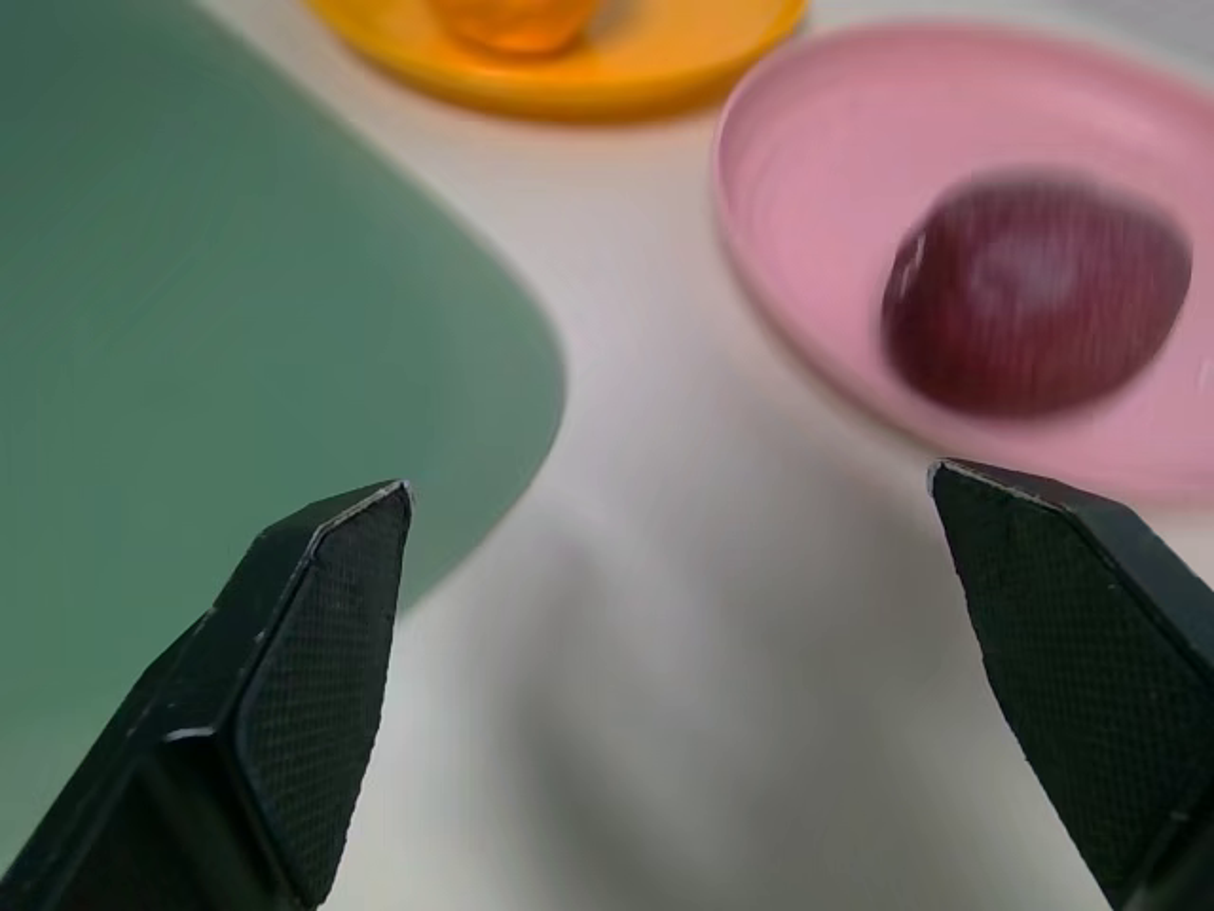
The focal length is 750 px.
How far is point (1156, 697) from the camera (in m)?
0.062
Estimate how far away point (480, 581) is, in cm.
16.2
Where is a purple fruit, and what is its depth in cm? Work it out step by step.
Pixel: (1032, 297)
Edges: (994, 416), (1073, 178)
Apparent size = √((1073 − 994)² + (416 − 178)²) = 251 px
Real size ≈ 5.5 cm
Distance = focal length × real size / apparent size = 750 × 5.5 / 251 = 16.4 cm
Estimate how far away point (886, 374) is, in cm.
19.5
